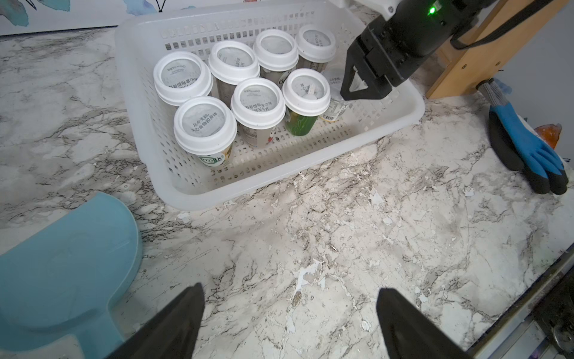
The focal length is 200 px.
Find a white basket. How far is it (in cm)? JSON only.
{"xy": [176, 33], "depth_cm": 28.1}
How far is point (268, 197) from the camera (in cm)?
30.4
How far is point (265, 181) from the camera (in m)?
0.197
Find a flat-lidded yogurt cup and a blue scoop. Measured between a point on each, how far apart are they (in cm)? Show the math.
Flat-lidded yogurt cup: pixel (204, 120), depth ≈ 23.4 cm
Blue scoop: pixel (68, 272), depth ≈ 22.8 cm
Difference across the image ≈ 22.3 cm
Depth difference = 23.4 - 22.8 = 0.6 cm
Straight-line distance = sqrt(difference across the image^2 + depth difference^2) = sqrt(22.3^2 + 0.6^2) = 22.3 cm
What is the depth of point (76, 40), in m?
0.359
